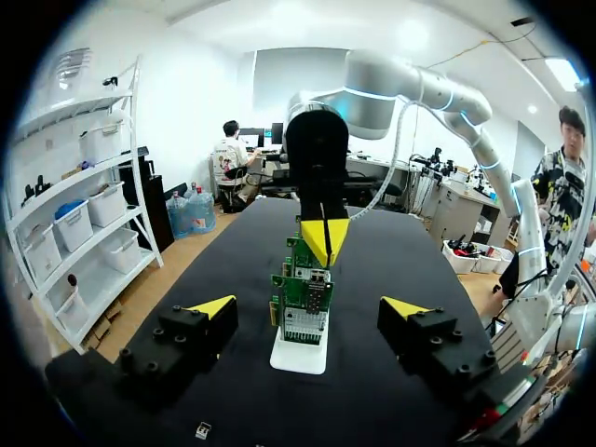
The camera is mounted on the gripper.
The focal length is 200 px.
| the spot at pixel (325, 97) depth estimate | 0.27 m |
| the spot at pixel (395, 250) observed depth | 0.52 m |
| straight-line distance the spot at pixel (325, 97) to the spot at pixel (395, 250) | 0.44 m |
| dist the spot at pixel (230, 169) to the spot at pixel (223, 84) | 1.65 m |
